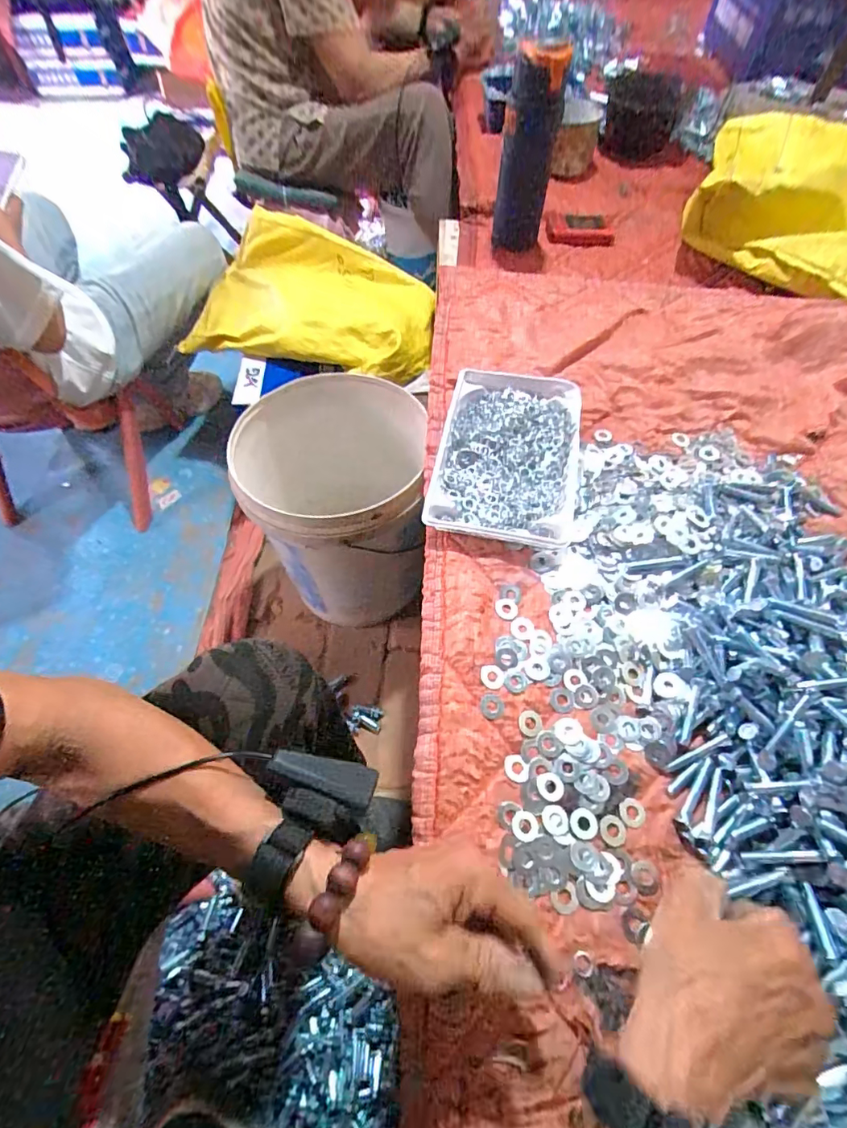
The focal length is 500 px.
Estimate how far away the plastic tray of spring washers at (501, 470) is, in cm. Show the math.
Opposite edges: (524, 375), (493, 540)
True size ≈ 19.3 cm
Size in pixels = √((524 − 493)² + (540 − 375)²) = 168 px
Distance = focal length × true size ÷ size in pixels = 500 × 19.3 ÷ 168 = 57.4 cm
